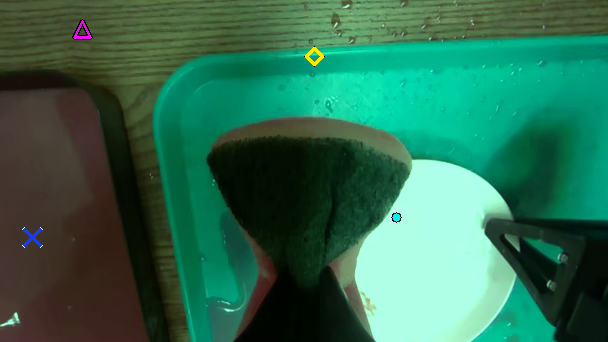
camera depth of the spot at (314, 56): 8.2 inches.
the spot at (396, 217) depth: 9.8 inches.
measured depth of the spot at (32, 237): 9.2 inches.
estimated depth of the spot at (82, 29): 8.0 inches.
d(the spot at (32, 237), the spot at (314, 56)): 9.9 inches.
